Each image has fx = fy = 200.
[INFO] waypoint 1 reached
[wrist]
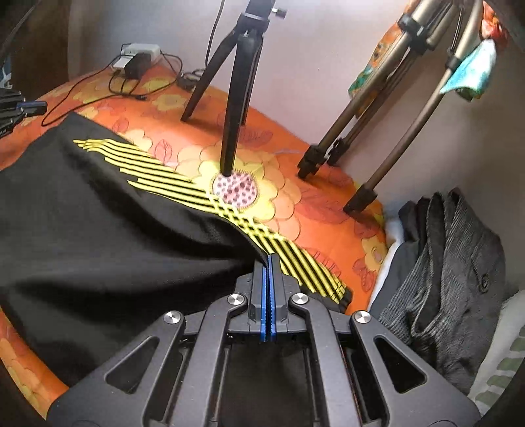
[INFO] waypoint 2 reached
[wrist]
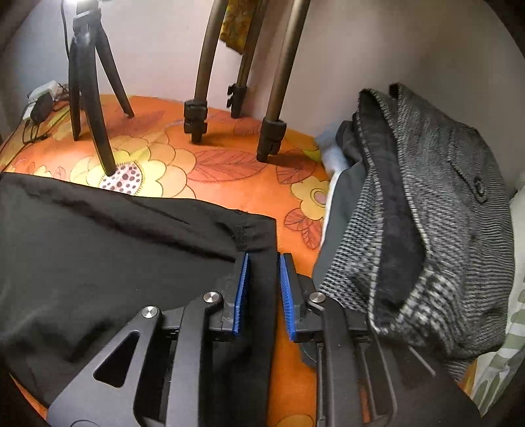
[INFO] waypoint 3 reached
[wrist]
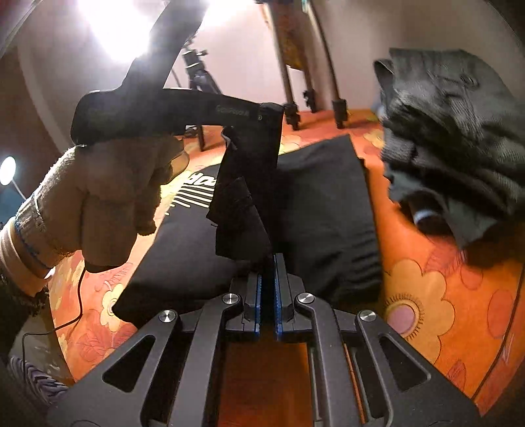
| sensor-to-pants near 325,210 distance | 17.2 cm |
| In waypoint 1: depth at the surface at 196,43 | 31.1 cm |
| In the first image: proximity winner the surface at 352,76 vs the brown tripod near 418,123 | The brown tripod near 418,123 |
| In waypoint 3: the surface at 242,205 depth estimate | 12.7 cm |
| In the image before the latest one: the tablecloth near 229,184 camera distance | 19.3 cm |
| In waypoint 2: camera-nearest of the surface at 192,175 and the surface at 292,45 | The surface at 292,45 |
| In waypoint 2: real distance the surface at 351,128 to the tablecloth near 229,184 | 14.3 cm |
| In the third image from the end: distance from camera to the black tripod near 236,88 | 17.8 cm |
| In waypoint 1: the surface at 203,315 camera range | 7.0 cm |
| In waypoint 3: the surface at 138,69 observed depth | 6.5 cm |
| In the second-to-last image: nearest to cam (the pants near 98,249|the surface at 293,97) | The pants near 98,249 |
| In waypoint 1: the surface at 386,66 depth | 14.2 cm |
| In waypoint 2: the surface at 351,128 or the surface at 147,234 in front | The surface at 147,234 |
